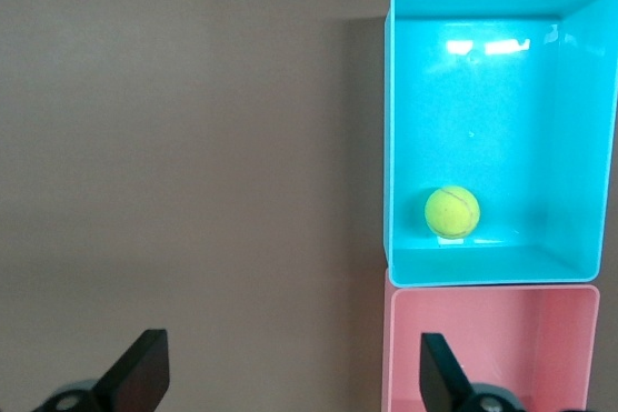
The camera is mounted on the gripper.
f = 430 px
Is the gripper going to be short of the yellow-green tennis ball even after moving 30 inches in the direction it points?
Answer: nope
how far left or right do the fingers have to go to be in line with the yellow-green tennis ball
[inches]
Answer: right by 6.5 inches
